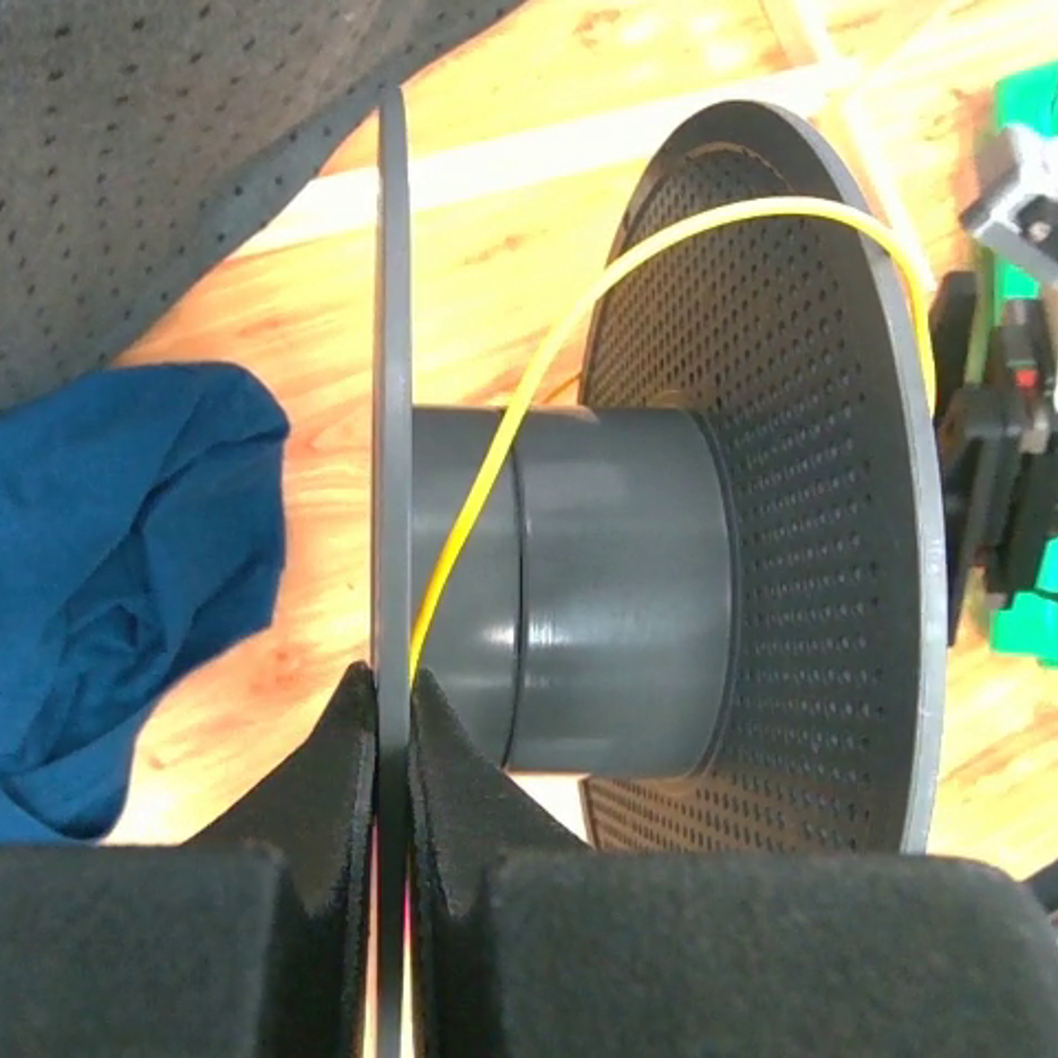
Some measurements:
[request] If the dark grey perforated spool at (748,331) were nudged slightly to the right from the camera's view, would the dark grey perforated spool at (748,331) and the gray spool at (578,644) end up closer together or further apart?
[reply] further apart
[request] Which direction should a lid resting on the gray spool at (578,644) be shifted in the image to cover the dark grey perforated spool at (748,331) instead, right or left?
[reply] right
